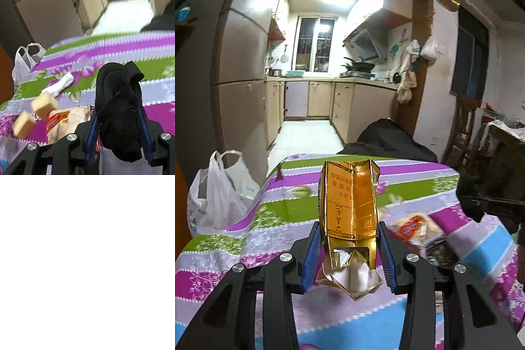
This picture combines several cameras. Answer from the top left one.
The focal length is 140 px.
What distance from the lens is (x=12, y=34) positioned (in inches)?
30.14

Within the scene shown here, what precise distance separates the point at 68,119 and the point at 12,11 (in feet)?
2.60

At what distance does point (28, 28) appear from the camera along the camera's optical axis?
2.313ft

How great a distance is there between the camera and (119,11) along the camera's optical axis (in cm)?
192.5

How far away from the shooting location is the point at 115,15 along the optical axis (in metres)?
1.83

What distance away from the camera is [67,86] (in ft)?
0.96

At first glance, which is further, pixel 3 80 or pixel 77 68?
pixel 3 80

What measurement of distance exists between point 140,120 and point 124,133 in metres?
0.02

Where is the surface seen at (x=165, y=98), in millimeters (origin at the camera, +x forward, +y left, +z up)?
(191, -124, -20)

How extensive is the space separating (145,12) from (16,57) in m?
1.83

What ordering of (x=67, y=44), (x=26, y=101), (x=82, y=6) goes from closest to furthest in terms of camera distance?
(x=26, y=101) → (x=67, y=44) → (x=82, y=6)

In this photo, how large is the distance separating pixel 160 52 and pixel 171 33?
9.8cm

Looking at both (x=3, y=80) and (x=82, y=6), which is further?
(x=82, y=6)

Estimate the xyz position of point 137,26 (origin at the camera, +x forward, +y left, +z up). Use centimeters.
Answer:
(140.3, -56.2, 72.5)

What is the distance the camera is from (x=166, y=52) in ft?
0.84

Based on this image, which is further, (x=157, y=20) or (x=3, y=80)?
(x=157, y=20)

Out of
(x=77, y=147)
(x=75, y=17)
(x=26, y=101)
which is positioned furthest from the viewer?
(x=75, y=17)

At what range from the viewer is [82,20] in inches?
60.40

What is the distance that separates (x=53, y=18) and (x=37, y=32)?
184 millimetres

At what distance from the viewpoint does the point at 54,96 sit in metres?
0.29

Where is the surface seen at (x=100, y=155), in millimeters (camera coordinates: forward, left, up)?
(178, -14, -98)

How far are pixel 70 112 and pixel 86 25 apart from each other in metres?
1.61

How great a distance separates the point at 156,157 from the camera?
0.190 ft
